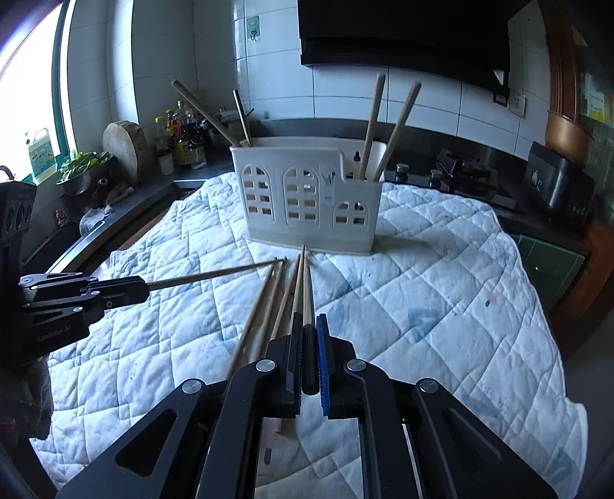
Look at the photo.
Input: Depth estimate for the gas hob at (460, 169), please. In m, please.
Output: I'd say 0.622m.
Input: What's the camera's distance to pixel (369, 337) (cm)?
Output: 21.8cm.
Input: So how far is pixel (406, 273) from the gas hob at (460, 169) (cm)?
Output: Roughly 60.7cm in a straight line.
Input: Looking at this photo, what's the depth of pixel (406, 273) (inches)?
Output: I'd say 11.2in.
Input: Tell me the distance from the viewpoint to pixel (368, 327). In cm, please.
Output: It's about 22.7cm away.
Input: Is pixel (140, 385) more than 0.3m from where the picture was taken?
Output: Nope
